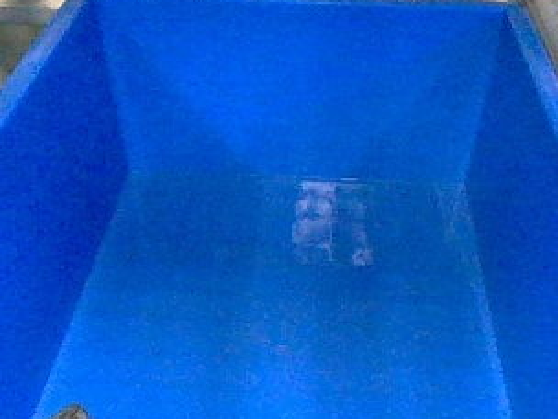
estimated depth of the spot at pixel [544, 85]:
50.4 cm
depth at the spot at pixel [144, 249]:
62.7 cm
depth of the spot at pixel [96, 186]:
62.3 cm
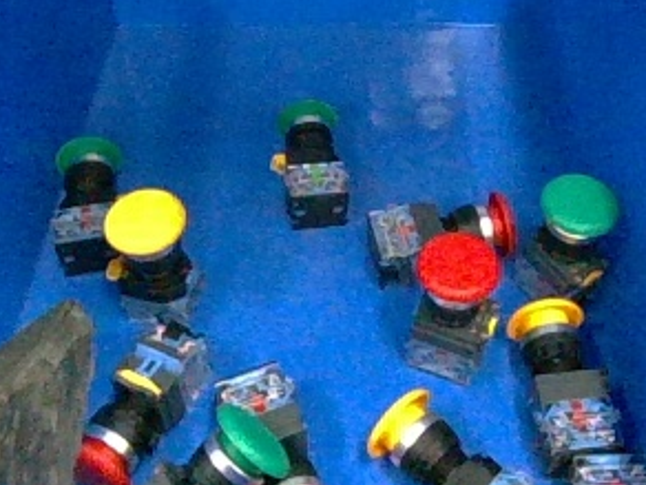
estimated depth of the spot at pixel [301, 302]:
49.3 cm
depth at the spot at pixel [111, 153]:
53.3 cm
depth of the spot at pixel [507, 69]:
63.6 cm
